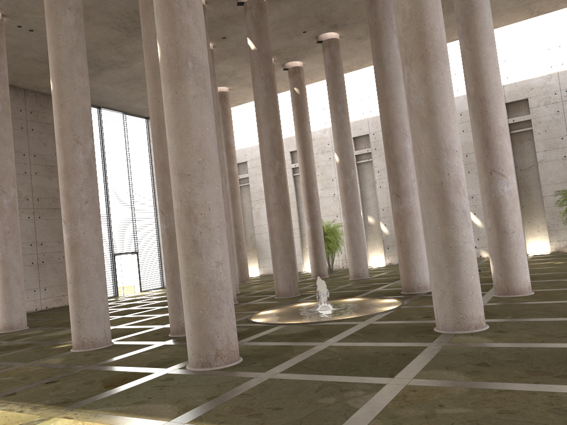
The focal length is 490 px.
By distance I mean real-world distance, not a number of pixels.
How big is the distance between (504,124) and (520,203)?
13.8 m

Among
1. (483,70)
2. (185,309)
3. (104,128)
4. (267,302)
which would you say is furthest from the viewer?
(104,128)

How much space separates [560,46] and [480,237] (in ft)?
31.3

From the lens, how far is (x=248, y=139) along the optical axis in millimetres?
31418

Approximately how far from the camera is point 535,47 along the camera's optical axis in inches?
909

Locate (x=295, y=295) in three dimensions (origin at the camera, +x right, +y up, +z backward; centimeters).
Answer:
(42, -276, -1636)

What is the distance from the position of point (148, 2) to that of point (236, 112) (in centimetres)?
2093

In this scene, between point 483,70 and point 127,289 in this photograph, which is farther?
point 127,289

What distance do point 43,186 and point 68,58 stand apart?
47.9ft

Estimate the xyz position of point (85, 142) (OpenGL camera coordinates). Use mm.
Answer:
(-4338, 1535, -10760)

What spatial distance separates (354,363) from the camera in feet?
22.3

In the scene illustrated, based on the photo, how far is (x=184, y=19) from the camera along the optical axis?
7.76 meters

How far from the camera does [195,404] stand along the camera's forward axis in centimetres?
574

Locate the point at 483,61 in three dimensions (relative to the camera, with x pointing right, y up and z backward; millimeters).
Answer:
(4665, 3529, -11444)

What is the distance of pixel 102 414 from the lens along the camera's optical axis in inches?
227

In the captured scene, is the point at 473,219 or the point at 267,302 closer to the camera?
the point at 267,302

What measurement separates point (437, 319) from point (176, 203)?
4.72 metres

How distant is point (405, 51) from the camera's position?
8483mm

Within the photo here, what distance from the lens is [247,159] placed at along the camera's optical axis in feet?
103

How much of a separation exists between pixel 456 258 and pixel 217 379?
424cm

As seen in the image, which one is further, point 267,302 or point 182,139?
point 267,302

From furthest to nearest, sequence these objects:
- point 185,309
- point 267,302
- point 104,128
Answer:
1. point 104,128
2. point 267,302
3. point 185,309

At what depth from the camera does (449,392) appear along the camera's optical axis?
517 cm
